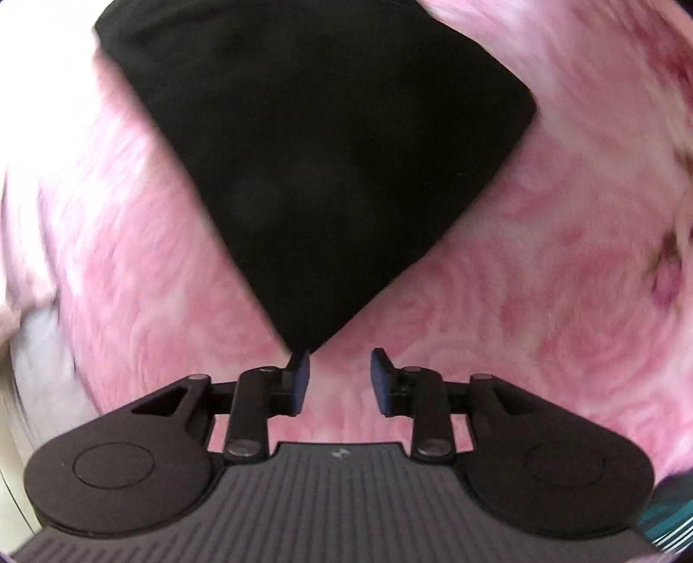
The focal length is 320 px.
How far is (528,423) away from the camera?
6.2cm

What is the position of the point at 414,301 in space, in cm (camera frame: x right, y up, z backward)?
(4.5, -1.3, -19.0)

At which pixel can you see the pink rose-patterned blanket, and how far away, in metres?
(542, 303), 0.161 metres

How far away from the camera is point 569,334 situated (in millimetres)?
152

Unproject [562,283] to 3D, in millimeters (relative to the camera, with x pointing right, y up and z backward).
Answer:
(130, -2, -155)

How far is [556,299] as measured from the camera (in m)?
0.157

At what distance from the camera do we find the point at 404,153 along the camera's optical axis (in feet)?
0.613

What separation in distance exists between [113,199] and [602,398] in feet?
1.659

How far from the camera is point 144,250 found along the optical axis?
0.943 feet

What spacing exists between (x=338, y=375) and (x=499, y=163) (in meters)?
0.172

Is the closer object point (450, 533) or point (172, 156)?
point (450, 533)

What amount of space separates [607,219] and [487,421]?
0.163 metres

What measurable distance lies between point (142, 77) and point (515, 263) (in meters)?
0.449

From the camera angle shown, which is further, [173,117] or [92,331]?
[92,331]

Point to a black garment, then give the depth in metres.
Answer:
[347,143], 0.200 metres

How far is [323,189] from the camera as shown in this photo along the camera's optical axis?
208mm

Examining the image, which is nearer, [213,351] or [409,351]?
[409,351]

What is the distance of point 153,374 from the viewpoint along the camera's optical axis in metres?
0.294

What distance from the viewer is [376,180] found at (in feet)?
0.638
